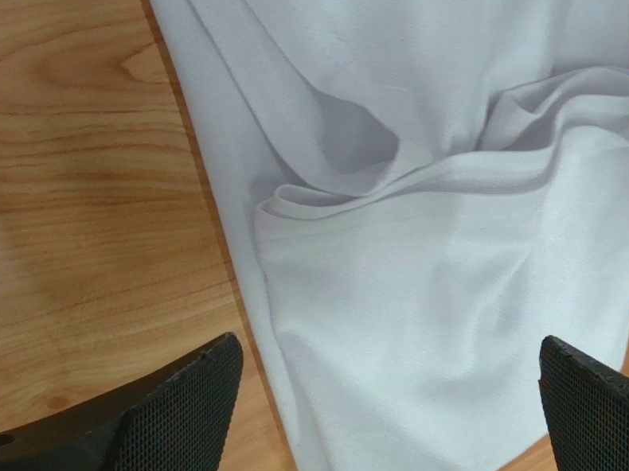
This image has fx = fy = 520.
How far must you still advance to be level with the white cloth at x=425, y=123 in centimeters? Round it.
10 cm
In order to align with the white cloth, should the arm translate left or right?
Right
